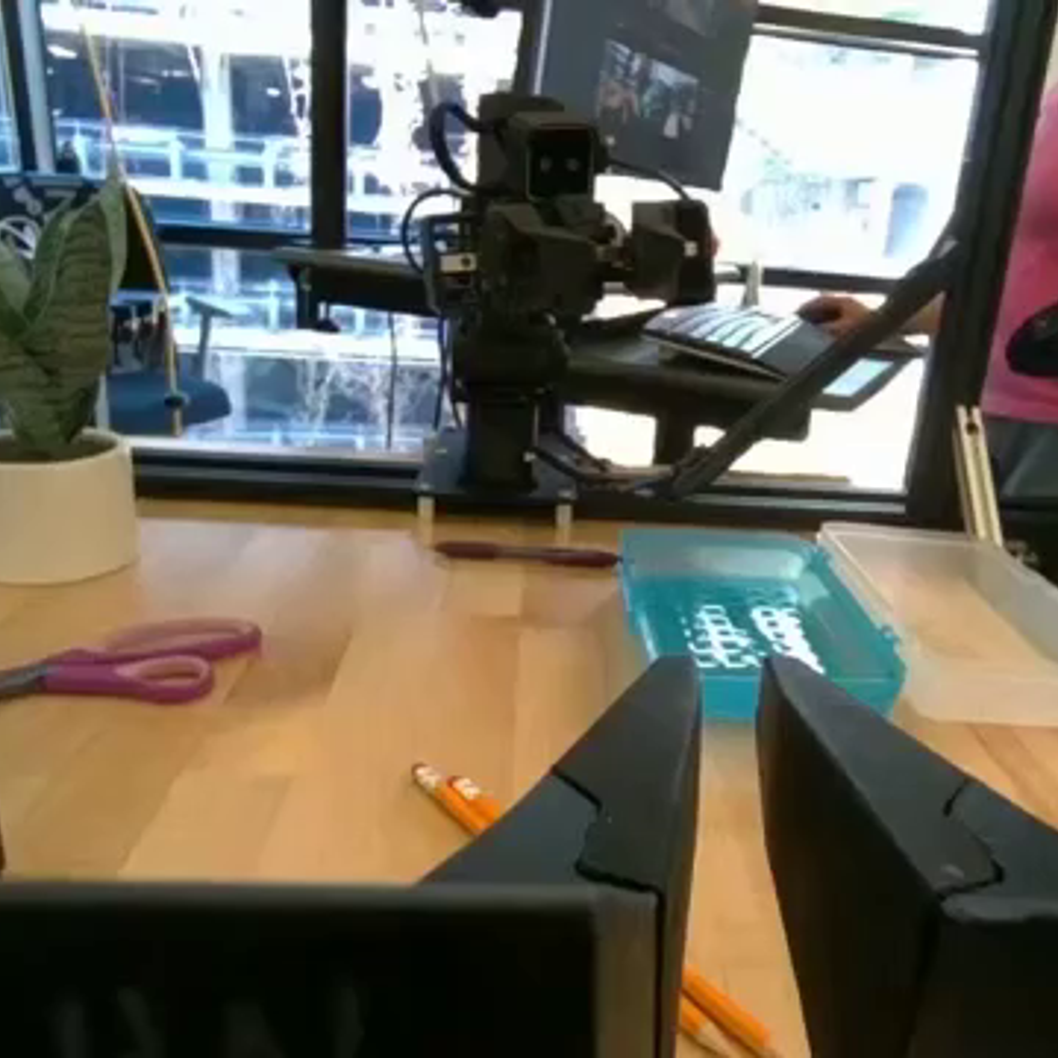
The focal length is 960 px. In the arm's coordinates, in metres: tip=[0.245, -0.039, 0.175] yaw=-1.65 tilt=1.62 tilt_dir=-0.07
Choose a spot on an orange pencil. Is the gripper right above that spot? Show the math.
Orange pencil: at (703, 997)
Where the gripper would land: below the image
Error right in the image ~ 0.028 m
Error up in the image ~ 0.153 m
Image right, in the arm's axes = (cos(yaw), sin(yaw)) = (cos(-1.65), sin(-1.65)) = (-0.079, -0.997)
Image up, in the arm's axes = (-sin(yaw), cos(yaw)) = (0.997, -0.079)
Move = error right * image right + error up * image up = 0.028 * (-0.079, -0.997) + 0.153 * (0.997, -0.079) = (0.150, -0.040) m
New position = tip + move = (0.245, -0.039) + (0.150, -0.040) = (0.395, -0.079) m
Length of the move = sqrt(0.150**2 + (-0.040)**2) = 0.155 m
Lined up (within 0.02 m)? 0.155 >= 0.02, so no
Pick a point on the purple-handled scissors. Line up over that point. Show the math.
Purple-handled scissors: at (148, 665)
Where the gripper would land: below the image
Error right in the image ~ -0.242 m
Error up in the image ~ 0.331 m
Image right, in the arm's axes = (cos(yaw), sin(yaw)) = (cos(-1.65), sin(-1.65)) = (-0.079, -0.997)
Image up, in the arm's axes = (-sin(yaw), cos(yaw)) = (0.997, -0.079)
Move = error right * image right + error up * image up = -0.242 * (-0.079, -0.997) + 0.331 * (0.997, -0.079) = (0.349, 0.215) m
New position = tip + move = (0.245, -0.039) + (0.349, 0.215) = (0.594, 0.176) m
Length of the move = sqrt(0.349**2 + 0.215**2) = 0.410 m
Lined up already (within 0.02 m)? 0.410 >= 0.02, so no
